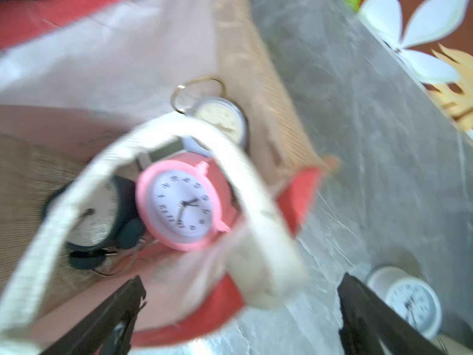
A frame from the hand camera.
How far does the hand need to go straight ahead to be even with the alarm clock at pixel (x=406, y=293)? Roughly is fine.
Around 5in
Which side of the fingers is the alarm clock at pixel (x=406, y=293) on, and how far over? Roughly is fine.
Right: 10in
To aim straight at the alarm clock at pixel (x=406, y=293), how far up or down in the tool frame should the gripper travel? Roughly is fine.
Down: 8in
